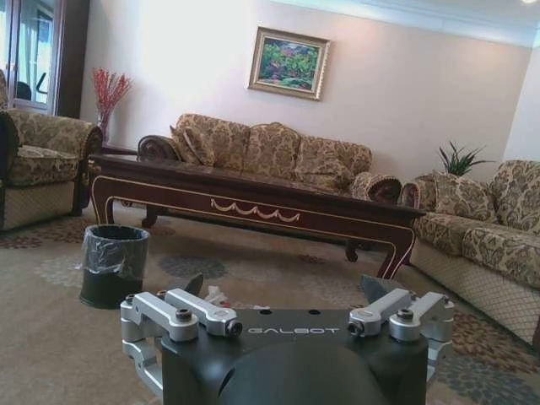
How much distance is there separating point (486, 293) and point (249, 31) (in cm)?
323.7

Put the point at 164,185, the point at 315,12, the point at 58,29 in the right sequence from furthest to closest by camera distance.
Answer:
the point at 315,12
the point at 58,29
the point at 164,185

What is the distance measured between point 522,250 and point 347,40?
113.73 inches

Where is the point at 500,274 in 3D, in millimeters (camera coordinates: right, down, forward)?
(1157, 344, 1613)

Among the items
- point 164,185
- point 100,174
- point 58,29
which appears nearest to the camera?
point 100,174

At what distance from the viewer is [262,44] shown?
353.7 centimetres

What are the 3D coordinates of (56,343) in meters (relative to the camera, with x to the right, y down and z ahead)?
(-0.609, 0.403, 0.950)

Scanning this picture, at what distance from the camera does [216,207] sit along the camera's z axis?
5.505 ft

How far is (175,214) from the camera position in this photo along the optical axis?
2779mm

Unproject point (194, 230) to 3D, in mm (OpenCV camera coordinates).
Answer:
(-546, 198, 2531)

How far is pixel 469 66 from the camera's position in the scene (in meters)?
3.586

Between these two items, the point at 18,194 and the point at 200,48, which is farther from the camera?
the point at 200,48

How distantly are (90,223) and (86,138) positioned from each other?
1.893 ft

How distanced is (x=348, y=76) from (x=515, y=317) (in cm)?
285.3

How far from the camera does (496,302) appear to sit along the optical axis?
5.296 feet

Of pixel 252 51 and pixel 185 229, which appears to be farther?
pixel 252 51

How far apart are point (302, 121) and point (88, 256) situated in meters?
2.896

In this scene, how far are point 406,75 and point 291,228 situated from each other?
2818 mm

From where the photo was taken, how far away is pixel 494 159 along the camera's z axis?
12.137ft

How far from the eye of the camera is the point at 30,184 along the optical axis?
1759mm

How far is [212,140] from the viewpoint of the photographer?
3342mm

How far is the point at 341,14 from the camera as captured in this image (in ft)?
11.523
